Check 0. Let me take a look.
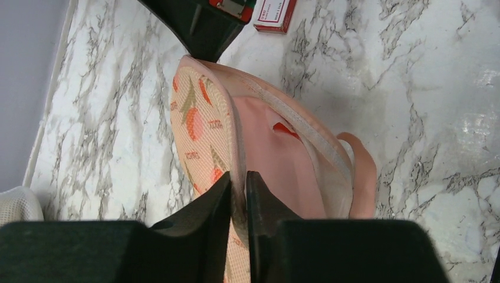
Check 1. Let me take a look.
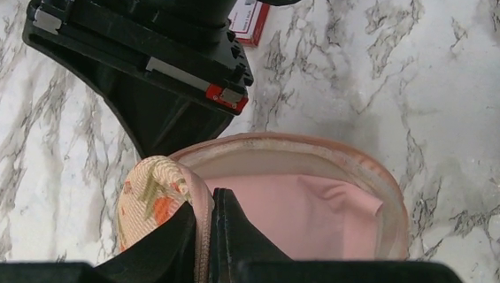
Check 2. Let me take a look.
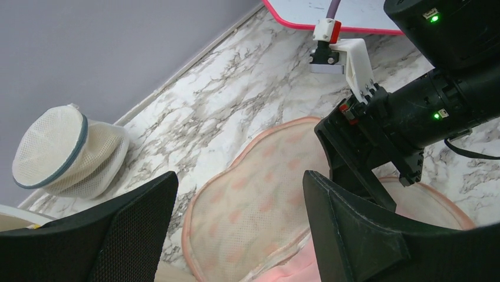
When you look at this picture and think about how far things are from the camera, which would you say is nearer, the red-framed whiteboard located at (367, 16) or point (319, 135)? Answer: point (319, 135)
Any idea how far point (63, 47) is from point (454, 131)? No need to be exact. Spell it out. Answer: six hundred thirty-one millimetres
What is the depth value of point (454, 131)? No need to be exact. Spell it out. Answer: one hundred ninety-eight millimetres
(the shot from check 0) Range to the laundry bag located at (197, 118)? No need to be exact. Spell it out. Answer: one hundred eighty-two millimetres
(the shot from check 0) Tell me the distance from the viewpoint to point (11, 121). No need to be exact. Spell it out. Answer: five hundred five millimetres
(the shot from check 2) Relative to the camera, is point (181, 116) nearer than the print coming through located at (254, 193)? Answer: no
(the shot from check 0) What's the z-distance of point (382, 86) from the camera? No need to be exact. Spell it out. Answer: two hundred forty-four millimetres
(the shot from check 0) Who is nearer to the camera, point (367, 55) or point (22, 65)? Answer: point (367, 55)
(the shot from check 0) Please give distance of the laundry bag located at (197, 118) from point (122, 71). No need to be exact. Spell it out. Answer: three hundred seventeen millimetres
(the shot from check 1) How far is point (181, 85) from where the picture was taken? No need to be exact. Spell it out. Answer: one hundred seventy-one millimetres
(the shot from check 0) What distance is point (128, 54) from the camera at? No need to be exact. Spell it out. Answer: four hundred twenty millimetres
